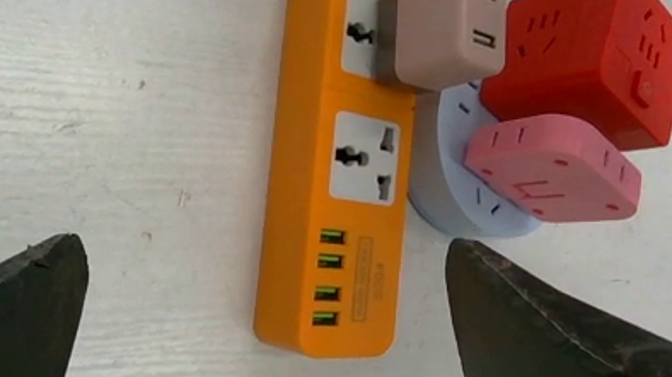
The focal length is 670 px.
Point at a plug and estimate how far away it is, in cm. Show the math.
Pixel: (442, 17)
Endpoints: (379, 24), (505, 24)
Span in pixels = 505 - 379 = 126 px
Actual span ≈ 4.9 cm
Depth = focal length * actual span / span in pixels = 670 * 4.9 / 126 = 26.1 cm
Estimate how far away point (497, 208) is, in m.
0.313
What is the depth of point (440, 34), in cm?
23.8
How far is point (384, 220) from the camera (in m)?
0.272
